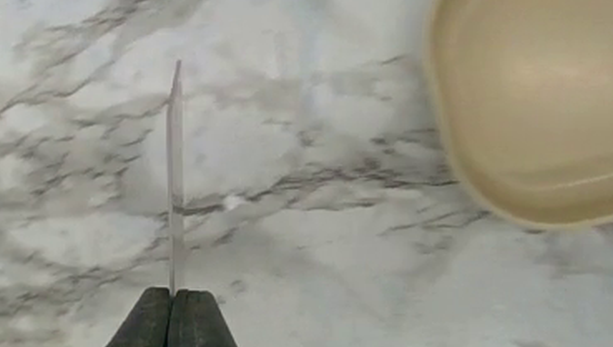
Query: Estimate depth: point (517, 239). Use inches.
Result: 11.7 inches
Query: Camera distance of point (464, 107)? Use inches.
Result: 11.6 inches
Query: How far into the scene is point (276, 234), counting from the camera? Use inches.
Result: 12.2 inches
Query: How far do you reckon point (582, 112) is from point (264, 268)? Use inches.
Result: 5.5 inches
